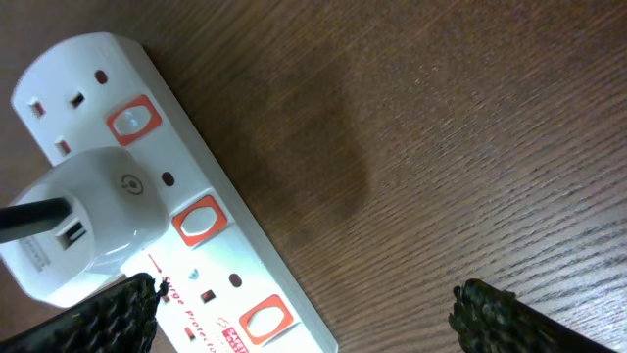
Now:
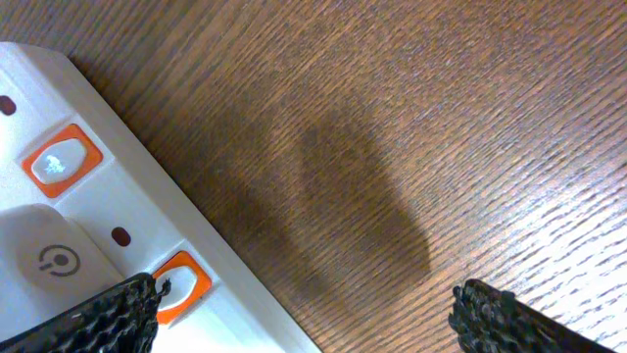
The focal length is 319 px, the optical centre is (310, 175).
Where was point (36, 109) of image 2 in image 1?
[120, 81]
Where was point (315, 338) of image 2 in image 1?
[296, 278]
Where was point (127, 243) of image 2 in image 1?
[172, 184]
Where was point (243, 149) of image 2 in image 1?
[261, 129]
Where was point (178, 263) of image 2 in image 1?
[205, 204]
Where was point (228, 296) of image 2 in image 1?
[238, 233]
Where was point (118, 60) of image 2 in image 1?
[178, 51]
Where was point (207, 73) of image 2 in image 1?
[242, 69]
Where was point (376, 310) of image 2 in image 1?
[344, 261]
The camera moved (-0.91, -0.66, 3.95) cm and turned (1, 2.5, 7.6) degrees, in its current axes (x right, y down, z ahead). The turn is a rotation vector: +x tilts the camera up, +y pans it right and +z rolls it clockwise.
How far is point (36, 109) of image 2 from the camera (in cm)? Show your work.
In image 1: (120, 81)
Lens distortion: small
Without the rotation = (120, 81) rotated by (-1, -2.5, -7.6) degrees = (91, 112)
Shift in x = 91 − 36 = 55 px
Pixels from centre = 91 − 310 = -219 px
Depth = (focal length × move right − pixels from centre × move ahead) ÷ shift = (319 × (-0.91) − (-219) × 3.95) ÷ 55 = (-290.29 − (-865.05)) ÷ 55 = 574.76 ÷ 55 = 10.5 cm
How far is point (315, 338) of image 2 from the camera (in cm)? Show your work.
In image 1: (296, 278)
Lens distortion: small
Without the rotation = (296, 278) rotated by (-1, -2.5, -7.6) degrees = (296, 286)
Shift in y = 286 − 338 = -52 px
Pixels from centre = 286 − 175 = 111 px
Depth = (focal length × move down − pixels from centre × move ahead) ÷ shift = (319 × (-0.66) − 111 × 3.95) ÷ (-52) = (-210.54 − 438.45) ÷ (-52) = -648.99 ÷ (-52) = 12.5 cm
